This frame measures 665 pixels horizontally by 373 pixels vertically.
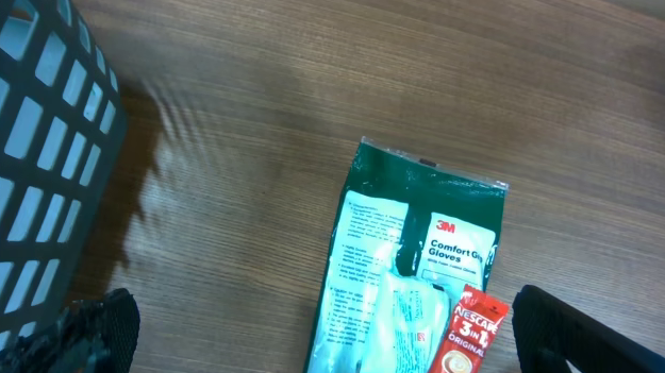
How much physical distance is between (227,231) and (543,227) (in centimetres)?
27.9

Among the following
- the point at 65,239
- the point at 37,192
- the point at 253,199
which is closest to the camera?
the point at 37,192

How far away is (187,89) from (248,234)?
136 mm

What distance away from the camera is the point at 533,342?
0.09 metres

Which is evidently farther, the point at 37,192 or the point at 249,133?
the point at 249,133

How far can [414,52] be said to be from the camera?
0.34 m

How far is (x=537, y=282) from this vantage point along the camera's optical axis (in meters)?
0.30

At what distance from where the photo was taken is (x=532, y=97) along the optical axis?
1.124ft

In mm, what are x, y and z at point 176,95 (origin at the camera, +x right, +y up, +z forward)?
(-133, 78, 294)

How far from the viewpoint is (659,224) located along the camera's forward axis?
331 millimetres

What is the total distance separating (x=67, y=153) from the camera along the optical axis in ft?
0.63

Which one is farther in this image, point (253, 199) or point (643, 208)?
point (643, 208)

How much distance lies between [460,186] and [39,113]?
0.930 ft

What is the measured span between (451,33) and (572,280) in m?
0.26

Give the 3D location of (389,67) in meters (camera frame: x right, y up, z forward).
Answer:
(0.055, 0.113, 0.327)

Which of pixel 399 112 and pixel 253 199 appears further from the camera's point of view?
pixel 399 112

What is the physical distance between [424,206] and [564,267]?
0.15 metres

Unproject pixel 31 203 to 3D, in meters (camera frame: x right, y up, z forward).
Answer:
(-0.149, -0.008, 0.170)

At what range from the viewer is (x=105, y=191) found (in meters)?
0.27

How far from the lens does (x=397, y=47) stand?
33.3 centimetres

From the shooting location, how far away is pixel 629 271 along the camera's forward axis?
0.32 meters

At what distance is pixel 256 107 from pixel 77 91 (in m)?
0.14

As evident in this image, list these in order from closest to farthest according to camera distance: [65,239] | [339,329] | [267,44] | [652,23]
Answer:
[65,239] → [339,329] → [267,44] → [652,23]
